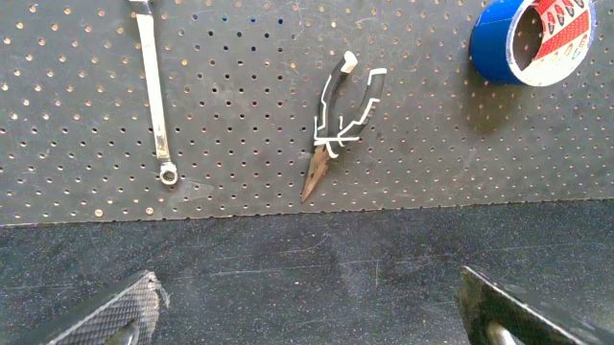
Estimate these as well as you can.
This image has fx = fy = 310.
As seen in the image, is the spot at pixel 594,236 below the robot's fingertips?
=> no
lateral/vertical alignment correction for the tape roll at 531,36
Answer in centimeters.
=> right by 22.3 cm, up by 5.8 cm
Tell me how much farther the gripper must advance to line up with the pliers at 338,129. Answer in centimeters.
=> approximately 25.5 cm
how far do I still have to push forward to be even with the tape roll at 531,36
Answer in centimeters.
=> approximately 29.6 cm
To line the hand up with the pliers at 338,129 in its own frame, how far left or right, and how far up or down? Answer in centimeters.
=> right by 2.4 cm, down by 3.5 cm
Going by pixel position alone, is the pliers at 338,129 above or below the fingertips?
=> above
